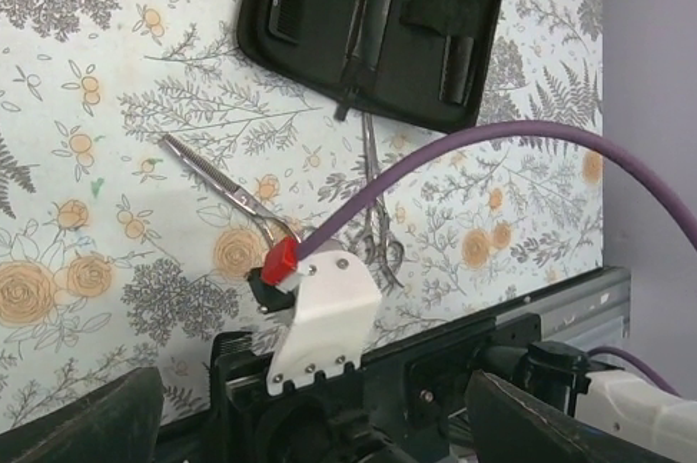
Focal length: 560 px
(1) Which one's closer to the fingers, the narrow black comb at <288, 5> or the scissors at <231, 190>? Answer in a sentence.
Solution: Go with the scissors.
